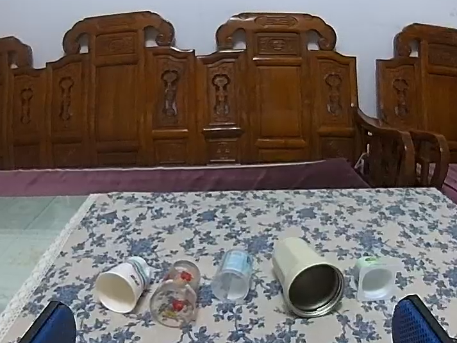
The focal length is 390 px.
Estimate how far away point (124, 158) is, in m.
1.706
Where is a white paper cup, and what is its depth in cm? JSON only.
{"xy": [121, 284], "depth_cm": 57.0}
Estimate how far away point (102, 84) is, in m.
1.663
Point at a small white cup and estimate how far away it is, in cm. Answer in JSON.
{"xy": [376, 278], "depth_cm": 59.4}
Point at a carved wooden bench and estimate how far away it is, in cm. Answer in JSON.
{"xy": [147, 115], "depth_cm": 168.3}
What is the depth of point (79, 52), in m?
1.643
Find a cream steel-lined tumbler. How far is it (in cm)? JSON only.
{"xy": [307, 276], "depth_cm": 56.5}
